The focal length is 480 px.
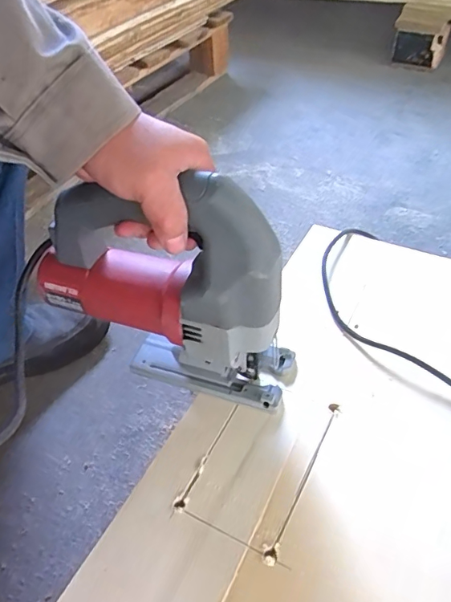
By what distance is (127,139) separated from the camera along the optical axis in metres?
0.318

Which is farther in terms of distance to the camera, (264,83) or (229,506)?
(264,83)

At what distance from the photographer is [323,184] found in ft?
3.112

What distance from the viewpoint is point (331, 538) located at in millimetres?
365

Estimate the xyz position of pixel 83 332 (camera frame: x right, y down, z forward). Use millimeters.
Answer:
(-188, 42, 632)

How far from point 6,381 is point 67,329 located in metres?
0.099

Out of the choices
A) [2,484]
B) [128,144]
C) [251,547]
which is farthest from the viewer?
[2,484]

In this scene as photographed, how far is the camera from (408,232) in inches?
33.10

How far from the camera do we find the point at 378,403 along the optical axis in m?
0.451

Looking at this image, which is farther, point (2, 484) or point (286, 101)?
point (286, 101)

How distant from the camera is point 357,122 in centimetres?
110.0

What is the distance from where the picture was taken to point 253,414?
1.452 ft

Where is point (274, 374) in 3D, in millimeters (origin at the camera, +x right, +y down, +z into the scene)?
(49, 72, 473)

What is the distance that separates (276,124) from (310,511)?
3.334 ft

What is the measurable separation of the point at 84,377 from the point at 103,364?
3.0cm

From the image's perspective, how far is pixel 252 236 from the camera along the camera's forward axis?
348 millimetres

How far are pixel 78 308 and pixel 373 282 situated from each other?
0.346 m

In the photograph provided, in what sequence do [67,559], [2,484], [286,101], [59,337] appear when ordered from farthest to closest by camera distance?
[286,101]
[59,337]
[2,484]
[67,559]

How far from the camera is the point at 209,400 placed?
453 millimetres

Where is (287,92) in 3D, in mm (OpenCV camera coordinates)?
(158, -529, 1217)

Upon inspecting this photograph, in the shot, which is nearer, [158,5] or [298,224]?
[298,224]

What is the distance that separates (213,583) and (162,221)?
10.40 inches

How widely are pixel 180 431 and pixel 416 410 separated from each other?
0.715 ft
